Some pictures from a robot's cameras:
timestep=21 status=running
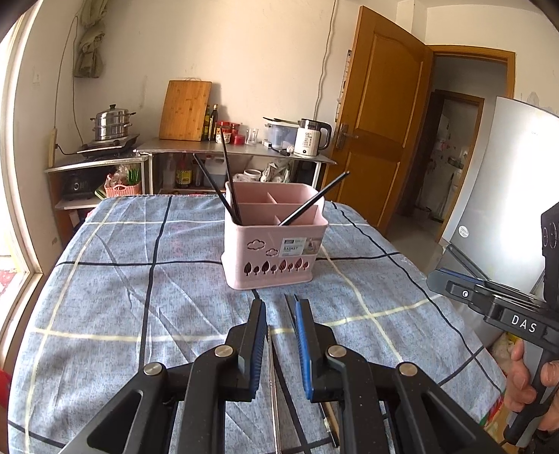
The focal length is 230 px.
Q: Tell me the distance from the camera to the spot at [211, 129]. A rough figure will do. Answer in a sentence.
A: Measured from the camera, the spot at [211, 129] is 1.5 m away.
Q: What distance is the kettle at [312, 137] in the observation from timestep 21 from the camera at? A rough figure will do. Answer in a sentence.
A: The kettle at [312, 137] in the observation from timestep 21 sits 1.3 m from the camera.
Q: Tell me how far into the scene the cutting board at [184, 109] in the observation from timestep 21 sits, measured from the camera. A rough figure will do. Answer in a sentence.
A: Measured from the camera, the cutting board at [184, 109] in the observation from timestep 21 is 1.4 m away.
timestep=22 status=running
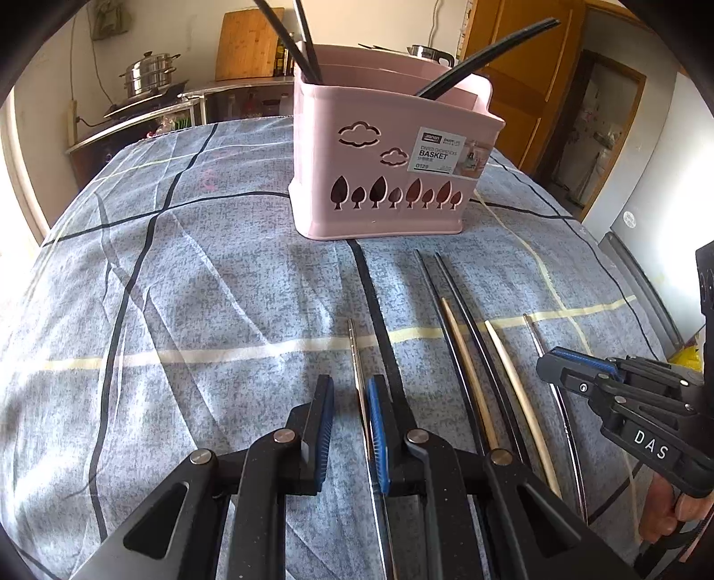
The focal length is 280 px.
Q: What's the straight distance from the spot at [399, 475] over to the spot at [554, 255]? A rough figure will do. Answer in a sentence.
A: The spot at [399, 475] and the spot at [554, 255] sit about 0.3 m from each other.
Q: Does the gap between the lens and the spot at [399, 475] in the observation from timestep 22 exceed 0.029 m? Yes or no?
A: yes
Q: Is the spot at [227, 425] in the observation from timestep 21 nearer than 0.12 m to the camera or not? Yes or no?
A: no
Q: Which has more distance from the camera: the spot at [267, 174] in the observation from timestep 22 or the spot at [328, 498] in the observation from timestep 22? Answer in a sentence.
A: Between the spot at [328, 498] in the observation from timestep 22 and the spot at [267, 174] in the observation from timestep 22, the greater distance from the camera belongs to the spot at [267, 174] in the observation from timestep 22.
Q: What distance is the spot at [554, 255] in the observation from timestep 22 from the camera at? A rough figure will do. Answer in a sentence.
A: Along the camera's viewing axis, the spot at [554, 255] in the observation from timestep 22 is 0.2 m out.
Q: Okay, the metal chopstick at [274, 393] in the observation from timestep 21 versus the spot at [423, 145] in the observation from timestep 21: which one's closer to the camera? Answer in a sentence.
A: When the metal chopstick at [274, 393] in the observation from timestep 21 and the spot at [423, 145] in the observation from timestep 21 are compared by distance to the camera, the closer is the metal chopstick at [274, 393] in the observation from timestep 21.
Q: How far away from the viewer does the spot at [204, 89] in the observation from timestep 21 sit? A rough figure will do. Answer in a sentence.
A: From where the picture was taken, the spot at [204, 89] in the observation from timestep 21 is about 1.3 m away.
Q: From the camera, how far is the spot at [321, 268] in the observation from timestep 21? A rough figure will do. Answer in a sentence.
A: Measured from the camera, the spot at [321, 268] in the observation from timestep 21 is 0.4 m away.
